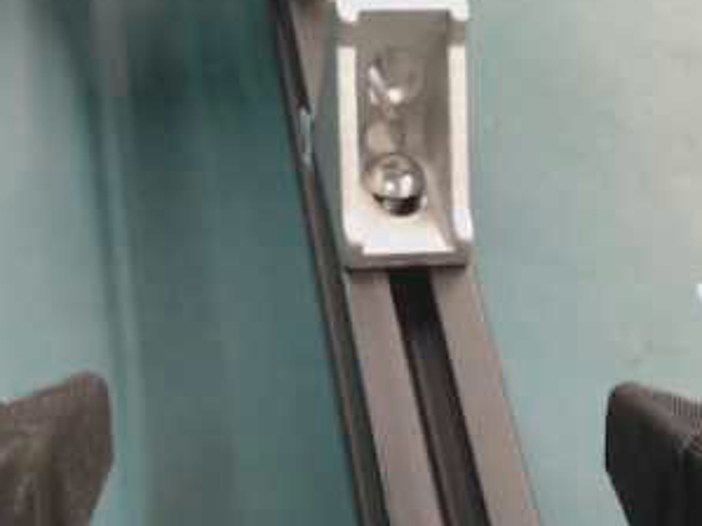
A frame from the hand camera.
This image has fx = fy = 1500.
From the viewpoint of this photo, pixel 111,76 is 29 cm away.
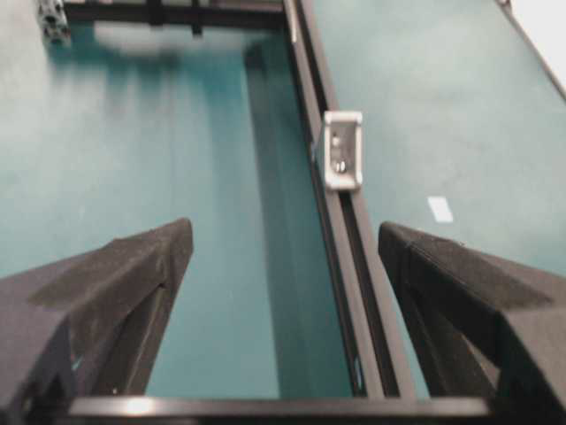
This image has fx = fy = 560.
From the viewpoint of this photo, pixel 300,106 is 34 cm away.
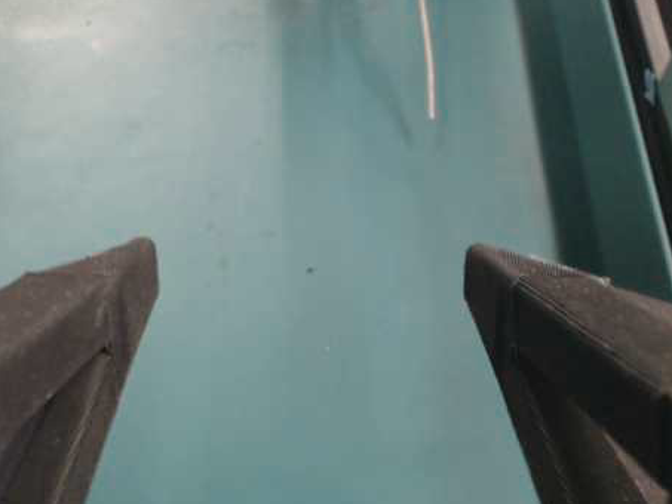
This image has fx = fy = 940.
From the viewpoint of this photo, pixel 2,9 is 34 cm away.
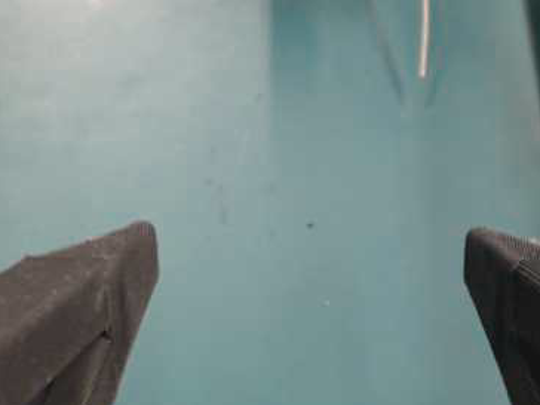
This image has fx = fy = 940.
From the viewpoint of this photo, pixel 358,275 is 27 cm away.
